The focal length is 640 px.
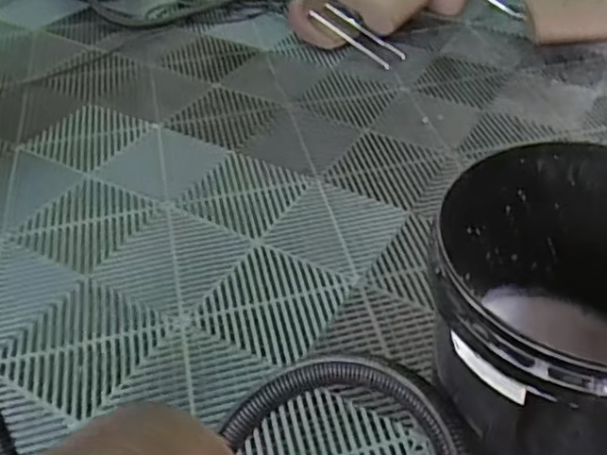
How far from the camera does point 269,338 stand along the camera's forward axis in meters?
0.965

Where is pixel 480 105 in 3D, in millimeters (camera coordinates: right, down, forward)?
(395, -272, 1400)

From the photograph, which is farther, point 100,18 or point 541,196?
point 100,18

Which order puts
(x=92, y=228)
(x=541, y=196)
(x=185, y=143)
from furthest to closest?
(x=185, y=143), (x=92, y=228), (x=541, y=196)

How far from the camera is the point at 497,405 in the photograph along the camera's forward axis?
598mm

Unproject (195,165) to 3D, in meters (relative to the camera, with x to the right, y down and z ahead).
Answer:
(-0.208, -0.121, 1.283)

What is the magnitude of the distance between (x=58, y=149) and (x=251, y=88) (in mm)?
428

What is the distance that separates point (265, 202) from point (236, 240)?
10.8cm

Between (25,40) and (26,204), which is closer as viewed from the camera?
(26,204)

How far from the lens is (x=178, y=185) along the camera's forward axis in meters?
1.239

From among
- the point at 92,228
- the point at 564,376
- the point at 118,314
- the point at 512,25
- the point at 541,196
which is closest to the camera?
the point at 564,376

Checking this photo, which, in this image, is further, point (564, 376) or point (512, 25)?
point (512, 25)

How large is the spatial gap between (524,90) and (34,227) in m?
1.053

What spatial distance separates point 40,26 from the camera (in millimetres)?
1776

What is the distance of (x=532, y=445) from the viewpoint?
589 mm

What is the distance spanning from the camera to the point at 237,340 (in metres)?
0.965

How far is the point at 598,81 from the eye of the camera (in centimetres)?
142.6

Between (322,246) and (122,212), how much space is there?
0.374m

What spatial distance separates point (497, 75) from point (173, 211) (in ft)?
2.703

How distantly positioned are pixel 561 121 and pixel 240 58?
0.779 m

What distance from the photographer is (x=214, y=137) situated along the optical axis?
1347mm

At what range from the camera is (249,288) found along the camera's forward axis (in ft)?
3.419

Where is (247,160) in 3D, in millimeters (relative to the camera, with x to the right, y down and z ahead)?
(-108, -133, 1288)
